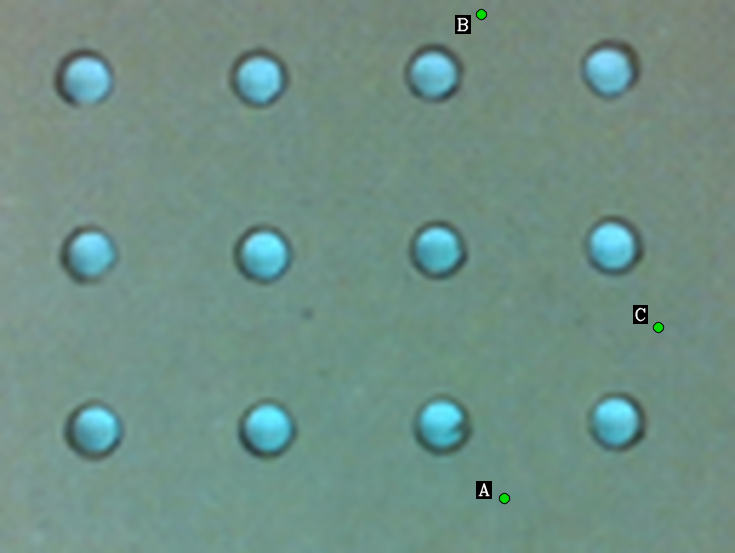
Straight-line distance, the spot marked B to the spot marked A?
0.070 m
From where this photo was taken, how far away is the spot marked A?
0.250 m
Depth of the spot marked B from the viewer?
0.255 m
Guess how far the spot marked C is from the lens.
0.251 m
